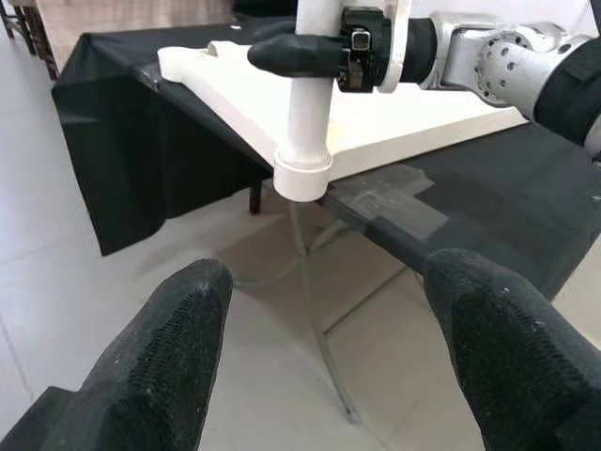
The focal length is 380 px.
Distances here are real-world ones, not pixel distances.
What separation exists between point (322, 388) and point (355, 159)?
0.66 meters

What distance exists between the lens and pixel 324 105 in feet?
1.03

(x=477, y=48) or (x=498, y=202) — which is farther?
(x=498, y=202)

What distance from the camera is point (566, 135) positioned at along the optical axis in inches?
9.80

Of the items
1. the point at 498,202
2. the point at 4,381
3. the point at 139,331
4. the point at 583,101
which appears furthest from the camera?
the point at 4,381

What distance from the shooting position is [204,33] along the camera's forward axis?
0.79 m

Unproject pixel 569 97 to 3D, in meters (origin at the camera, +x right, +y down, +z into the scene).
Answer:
(0.162, -0.077, 0.233)

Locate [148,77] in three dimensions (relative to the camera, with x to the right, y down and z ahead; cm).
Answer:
(-23.8, -22.2, 58.5)

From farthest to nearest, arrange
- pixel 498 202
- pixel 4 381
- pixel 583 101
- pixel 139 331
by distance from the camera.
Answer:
pixel 4 381 > pixel 498 202 > pixel 583 101 > pixel 139 331

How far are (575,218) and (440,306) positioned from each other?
398 millimetres

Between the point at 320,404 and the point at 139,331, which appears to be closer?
the point at 139,331

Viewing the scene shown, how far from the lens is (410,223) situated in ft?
1.18

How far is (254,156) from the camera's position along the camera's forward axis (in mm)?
439

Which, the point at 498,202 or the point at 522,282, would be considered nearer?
the point at 522,282

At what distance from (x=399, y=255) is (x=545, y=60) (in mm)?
176

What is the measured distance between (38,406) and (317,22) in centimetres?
26.9

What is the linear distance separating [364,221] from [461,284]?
0.902 feet

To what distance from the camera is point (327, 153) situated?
1.183ft

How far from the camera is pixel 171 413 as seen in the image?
0.206 feet

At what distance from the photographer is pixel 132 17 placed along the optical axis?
1.05 m

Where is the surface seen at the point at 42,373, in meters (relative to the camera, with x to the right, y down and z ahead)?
(-0.605, 0.349, 0.880)

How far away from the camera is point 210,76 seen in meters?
0.52

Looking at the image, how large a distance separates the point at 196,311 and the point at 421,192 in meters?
0.36
